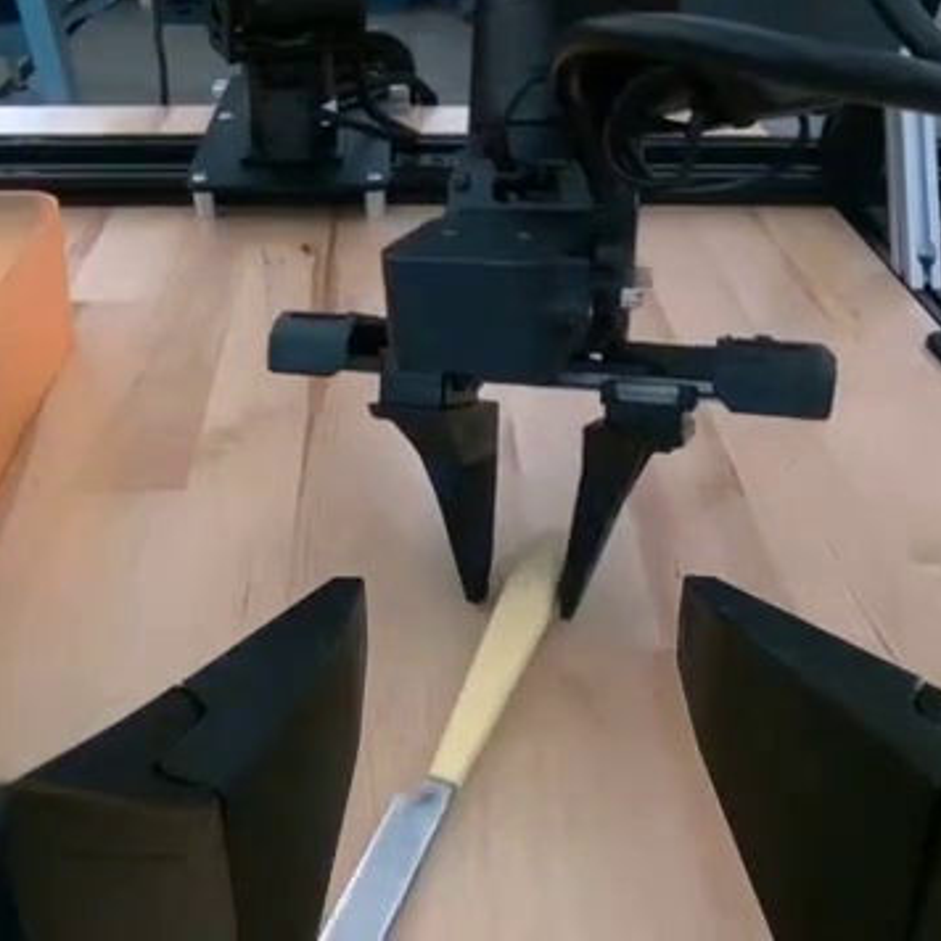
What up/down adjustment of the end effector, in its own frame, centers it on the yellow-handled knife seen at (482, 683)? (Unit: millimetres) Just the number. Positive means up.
-103
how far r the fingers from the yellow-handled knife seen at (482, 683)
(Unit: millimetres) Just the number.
175
